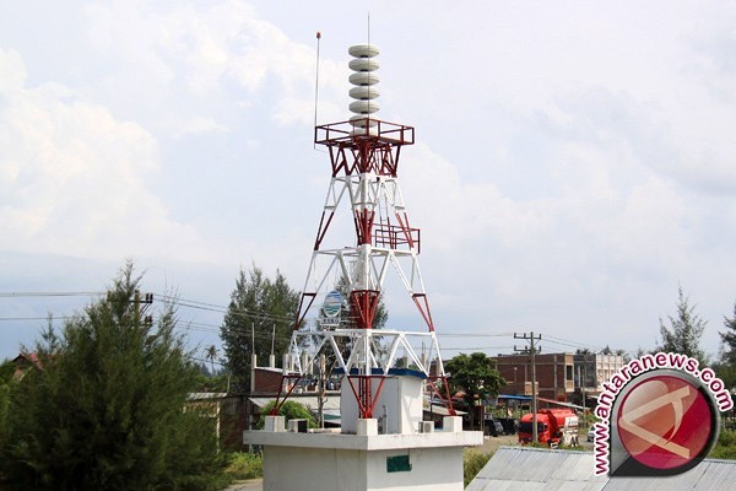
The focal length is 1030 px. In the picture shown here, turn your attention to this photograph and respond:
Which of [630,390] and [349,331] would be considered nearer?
[630,390]

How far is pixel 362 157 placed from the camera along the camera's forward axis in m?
36.6

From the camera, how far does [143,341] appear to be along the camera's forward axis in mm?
30500

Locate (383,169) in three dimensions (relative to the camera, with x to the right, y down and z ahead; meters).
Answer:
(0.54, -2.73, 37.03)

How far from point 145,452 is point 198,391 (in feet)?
26.7

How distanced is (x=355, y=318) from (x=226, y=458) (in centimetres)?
655

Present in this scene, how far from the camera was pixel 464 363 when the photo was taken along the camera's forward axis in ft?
243

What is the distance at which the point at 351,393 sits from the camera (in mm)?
35000

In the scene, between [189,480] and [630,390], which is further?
[189,480]

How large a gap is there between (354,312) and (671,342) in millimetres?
31120

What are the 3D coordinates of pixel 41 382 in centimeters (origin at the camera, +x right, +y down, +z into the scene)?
(-924, 386, 2902)

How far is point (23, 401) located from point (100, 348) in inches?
118

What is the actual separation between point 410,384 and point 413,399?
0.54 meters

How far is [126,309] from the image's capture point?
3066 cm

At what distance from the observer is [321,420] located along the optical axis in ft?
139

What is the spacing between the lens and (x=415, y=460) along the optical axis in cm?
3338

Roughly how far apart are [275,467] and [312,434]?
2576 mm

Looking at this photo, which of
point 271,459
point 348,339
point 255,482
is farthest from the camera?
point 348,339

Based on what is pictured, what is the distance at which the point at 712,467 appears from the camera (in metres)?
28.4

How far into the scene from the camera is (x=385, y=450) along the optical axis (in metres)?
32.3

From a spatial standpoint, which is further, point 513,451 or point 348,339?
point 348,339

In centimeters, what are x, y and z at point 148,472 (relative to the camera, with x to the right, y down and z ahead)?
(-596, 616, 2781)

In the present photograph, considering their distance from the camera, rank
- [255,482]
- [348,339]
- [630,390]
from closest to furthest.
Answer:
[630,390]
[255,482]
[348,339]
